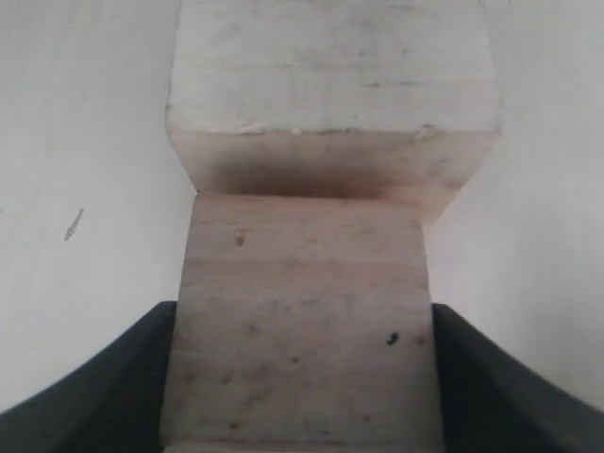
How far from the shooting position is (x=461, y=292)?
17.6 centimetres

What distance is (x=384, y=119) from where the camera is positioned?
10.9cm

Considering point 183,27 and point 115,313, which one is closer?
point 183,27

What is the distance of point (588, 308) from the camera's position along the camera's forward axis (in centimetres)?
17.4

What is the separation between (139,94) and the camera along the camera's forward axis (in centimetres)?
21.0

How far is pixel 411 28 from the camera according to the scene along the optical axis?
0.118m

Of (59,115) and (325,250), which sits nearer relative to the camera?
(325,250)

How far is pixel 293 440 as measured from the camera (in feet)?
0.293

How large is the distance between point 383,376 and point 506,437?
0.82 inches

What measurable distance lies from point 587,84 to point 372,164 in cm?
14.4

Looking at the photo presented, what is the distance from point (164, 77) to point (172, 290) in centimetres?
9.8

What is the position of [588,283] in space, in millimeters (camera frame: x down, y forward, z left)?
(28, 177, -108)

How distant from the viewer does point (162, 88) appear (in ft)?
0.691

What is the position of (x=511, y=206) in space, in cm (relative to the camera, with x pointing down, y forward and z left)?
(-0.1, 18.8, -8.5)

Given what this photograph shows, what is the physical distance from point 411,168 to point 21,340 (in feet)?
0.504

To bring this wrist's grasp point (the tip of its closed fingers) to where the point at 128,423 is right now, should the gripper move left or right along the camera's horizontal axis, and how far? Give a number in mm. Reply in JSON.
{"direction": "left", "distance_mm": 30}

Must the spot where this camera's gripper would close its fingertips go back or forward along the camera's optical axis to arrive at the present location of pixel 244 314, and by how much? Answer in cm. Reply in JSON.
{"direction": "back", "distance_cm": 2.0}

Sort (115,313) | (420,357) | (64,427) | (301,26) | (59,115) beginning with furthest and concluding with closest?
1. (59,115)
2. (115,313)
3. (301,26)
4. (420,357)
5. (64,427)

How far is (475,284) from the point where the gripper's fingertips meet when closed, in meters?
0.086

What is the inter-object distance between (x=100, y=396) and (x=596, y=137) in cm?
20.9

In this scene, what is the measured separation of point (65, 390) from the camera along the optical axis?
0.073 metres

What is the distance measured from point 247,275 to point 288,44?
0.058 metres

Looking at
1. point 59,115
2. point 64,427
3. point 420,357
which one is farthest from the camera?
point 59,115

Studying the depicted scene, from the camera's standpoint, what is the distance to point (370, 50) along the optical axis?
116 mm

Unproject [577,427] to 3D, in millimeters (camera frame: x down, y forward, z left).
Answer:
(30, 64, -38)

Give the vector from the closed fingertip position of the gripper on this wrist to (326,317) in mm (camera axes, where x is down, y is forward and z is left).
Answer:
(-10, -18, -4)

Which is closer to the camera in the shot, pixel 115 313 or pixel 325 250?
pixel 325 250
